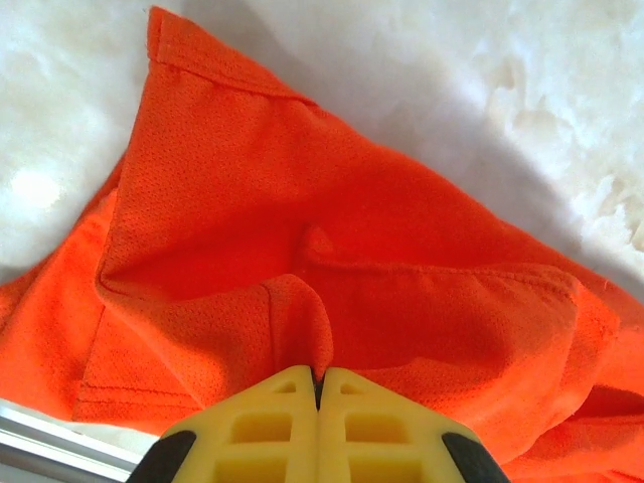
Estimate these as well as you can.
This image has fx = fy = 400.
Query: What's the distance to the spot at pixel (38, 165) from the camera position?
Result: 14.5 cm.
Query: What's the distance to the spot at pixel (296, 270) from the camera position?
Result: 15.8 cm.
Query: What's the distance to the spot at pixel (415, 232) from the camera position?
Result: 17.0 cm.
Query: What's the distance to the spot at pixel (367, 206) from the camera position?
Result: 16.2 cm.
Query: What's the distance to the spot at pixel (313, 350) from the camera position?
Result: 9.4 cm.
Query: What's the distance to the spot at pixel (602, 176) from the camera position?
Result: 20.4 cm.
